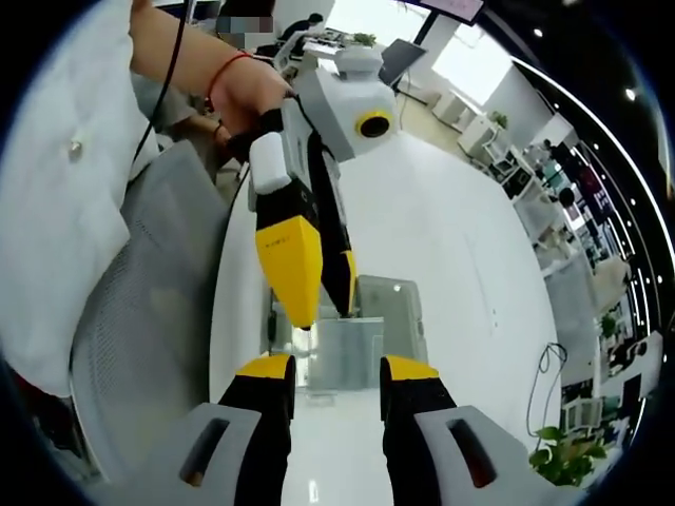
In terms of distance from the camera, does the spot at pixel x=297, y=148 exceed the spot at pixel x=346, y=135?

no

Find the distance between the spot at pixel x=518, y=245 and the camera.

About 695 millimetres from the camera.

depth from camera for the spot at pixel x=205, y=392

It's about 217 millimetres away.

